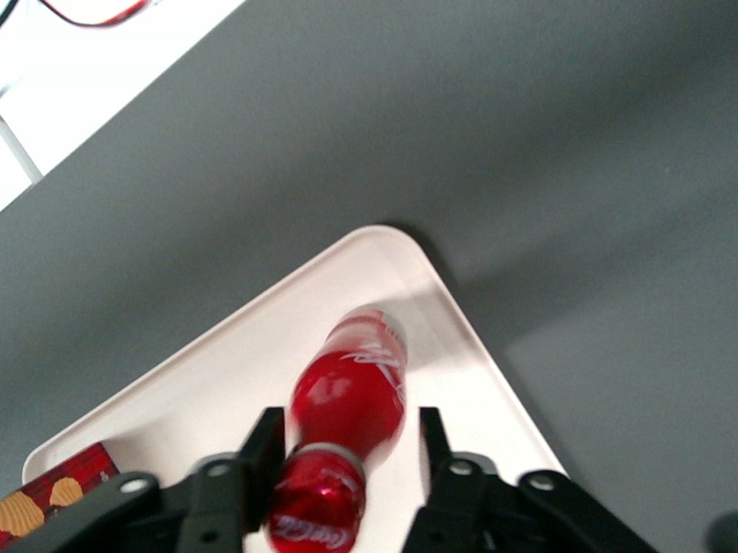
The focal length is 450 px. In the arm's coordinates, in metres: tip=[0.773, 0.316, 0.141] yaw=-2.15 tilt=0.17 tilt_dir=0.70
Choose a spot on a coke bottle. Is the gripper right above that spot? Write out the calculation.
Coke bottle: pixel (347, 406)
Where the gripper would land: (346, 429)
Offset right in the image ≈ 0.000 m
Offset up in the image ≈ 0.009 m
Image right, in the arm's axes = (cos(yaw), sin(yaw)) = (cos(-2.15), sin(-2.15)) = (-0.547, -0.837)
Image up, in the arm's axes = (-sin(yaw), cos(yaw)) = (0.837, -0.547)
Move = offset right × image right + offset up × image up = 0.000 × (-0.547, -0.837) + 0.009 × (0.837, -0.547) = (0.008, -0.005) m
New position = tip + move = (0.773, 0.316) + (0.008, -0.005) = (0.781, 0.311) m
Distance to move = √(0.008² + (-0.005)²) = 0.009 m
Lined up (within 0.02 m)? 0.009 < 0.02, so yes
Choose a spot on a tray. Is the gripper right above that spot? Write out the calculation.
Tray: pixel (190, 409)
Where the gripper would land: (346, 429)
Offset right in the image ≈ -0.151 m
Offset up in the image ≈ -0.054 m (measured parallel to the ground, though from here the point appears above the landing spot)
Image right, in the arm's axes = (cos(yaw), sin(yaw)) = (cos(-2.15), sin(-2.15)) = (-0.547, -0.837)
Image up, in the arm's axes = (-sin(yaw), cos(yaw)) = (0.837, -0.547)
Move = offset right × image right + offset up × image up = -0.151 × (-0.547, -0.837) + (-0.054) × (0.837, -0.547) = (0.037, 0.156) m
New position = tip + move = (0.773, 0.316) + (0.037, 0.156) = (0.810, 0.472) m
Distance to move = √(0.037² + 0.156²) = 0.160 m
Lined up (within 0.02 m)? 0.160 ≥ 0.02, so no
